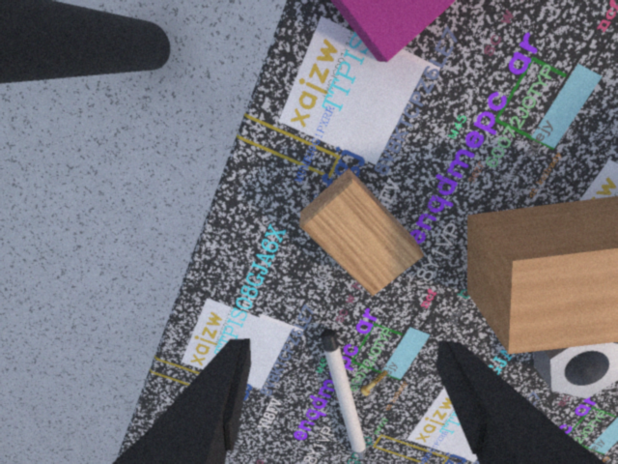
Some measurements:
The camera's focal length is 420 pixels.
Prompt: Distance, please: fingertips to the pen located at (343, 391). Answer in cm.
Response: 14.8 centimeters

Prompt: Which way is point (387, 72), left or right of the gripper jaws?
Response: right

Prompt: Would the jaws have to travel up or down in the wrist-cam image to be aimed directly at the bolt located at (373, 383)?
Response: down

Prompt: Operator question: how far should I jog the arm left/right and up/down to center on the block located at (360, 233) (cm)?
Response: right by 1.4 centimeters; up by 0.3 centimeters

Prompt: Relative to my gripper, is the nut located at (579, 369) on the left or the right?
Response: right

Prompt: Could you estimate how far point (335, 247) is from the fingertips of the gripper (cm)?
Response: 8.8 centimeters

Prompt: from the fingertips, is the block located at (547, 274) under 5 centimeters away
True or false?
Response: false

